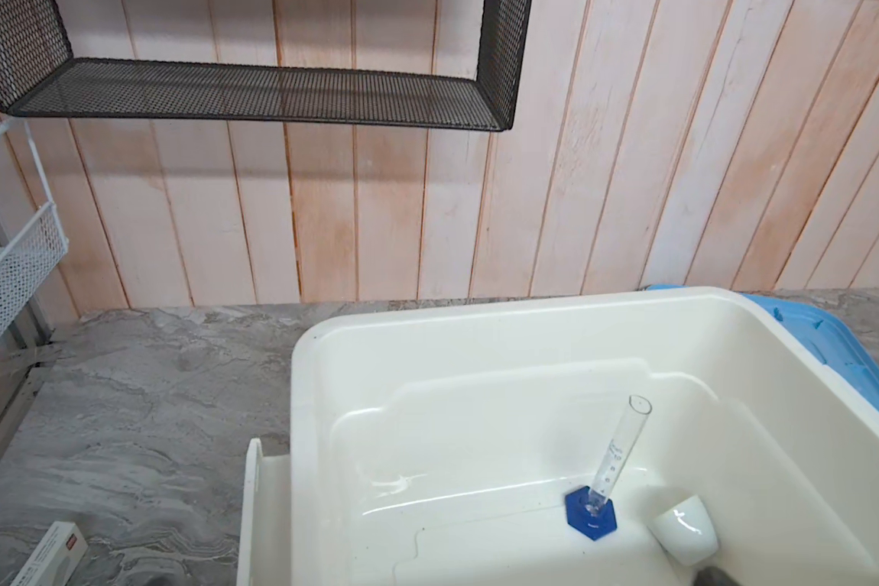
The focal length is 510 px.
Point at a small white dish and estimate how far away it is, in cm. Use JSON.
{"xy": [680, 529], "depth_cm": 38.8}
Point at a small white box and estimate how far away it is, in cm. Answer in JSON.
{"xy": [38, 584], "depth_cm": 33.3}
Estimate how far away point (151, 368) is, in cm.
51.3
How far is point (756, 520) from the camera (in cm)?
35.9
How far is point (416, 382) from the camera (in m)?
0.358
